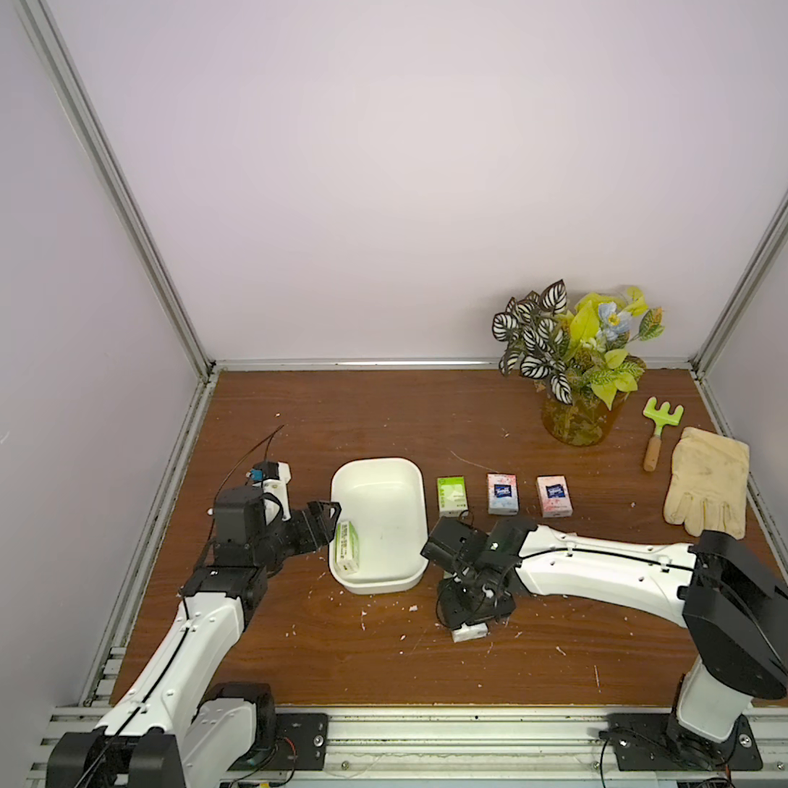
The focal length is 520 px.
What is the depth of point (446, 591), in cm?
75.0
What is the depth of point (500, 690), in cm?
79.9
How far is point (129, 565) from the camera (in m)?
0.985
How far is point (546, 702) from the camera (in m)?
0.784
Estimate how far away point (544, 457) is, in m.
1.079
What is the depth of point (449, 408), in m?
1.156
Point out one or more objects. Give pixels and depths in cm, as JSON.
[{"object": "white plastic storage box", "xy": [380, 537], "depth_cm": 95.5}, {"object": "pink pocket tissue pack", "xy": [553, 490], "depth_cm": 98.4}, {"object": "green edge tissue pack", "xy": [346, 547], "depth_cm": 89.1}, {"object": "potted artificial plant", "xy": [582, 361], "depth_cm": 93.0}]
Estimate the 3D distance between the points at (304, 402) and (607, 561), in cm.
80.9
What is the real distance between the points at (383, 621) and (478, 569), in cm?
31.6
